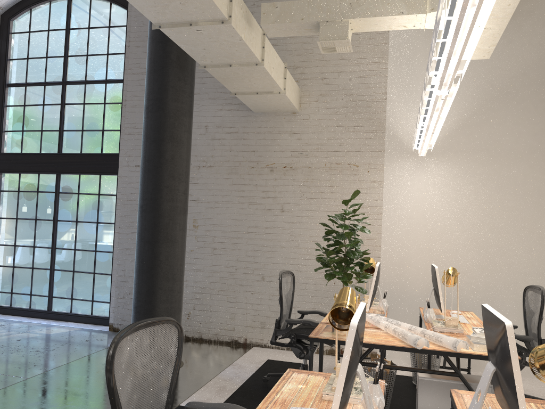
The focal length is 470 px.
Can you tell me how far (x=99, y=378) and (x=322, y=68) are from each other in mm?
4341

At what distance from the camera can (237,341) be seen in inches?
238

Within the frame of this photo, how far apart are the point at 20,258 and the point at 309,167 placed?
478 cm

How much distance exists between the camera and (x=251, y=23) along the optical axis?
3966mm

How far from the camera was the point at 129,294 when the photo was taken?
6473 millimetres

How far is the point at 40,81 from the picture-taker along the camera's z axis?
740 cm

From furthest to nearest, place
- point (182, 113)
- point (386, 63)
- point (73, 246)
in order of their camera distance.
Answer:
point (73, 246) > point (386, 63) > point (182, 113)

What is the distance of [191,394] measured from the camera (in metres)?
4.20

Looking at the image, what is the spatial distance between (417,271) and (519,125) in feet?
6.61

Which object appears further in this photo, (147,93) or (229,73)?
(147,93)

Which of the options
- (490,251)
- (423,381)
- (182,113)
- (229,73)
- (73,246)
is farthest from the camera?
(73,246)

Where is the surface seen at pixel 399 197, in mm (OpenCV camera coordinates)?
(1515, -166, 5633)

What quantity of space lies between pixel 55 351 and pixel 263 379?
2.51 meters

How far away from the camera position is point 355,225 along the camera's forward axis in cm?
352

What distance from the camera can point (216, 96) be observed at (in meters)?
6.29

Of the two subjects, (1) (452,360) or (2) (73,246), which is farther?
(2) (73,246)

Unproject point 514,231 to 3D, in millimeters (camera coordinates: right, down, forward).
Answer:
(2722, 220, 5299)

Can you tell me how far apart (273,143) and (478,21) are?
9.94 feet

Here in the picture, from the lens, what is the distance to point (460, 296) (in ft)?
17.7

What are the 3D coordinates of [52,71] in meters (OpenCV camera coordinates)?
(-3.42, -2.19, 7.35)

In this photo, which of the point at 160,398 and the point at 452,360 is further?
the point at 452,360

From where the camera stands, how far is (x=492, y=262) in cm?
534

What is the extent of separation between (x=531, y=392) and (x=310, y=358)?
2756mm
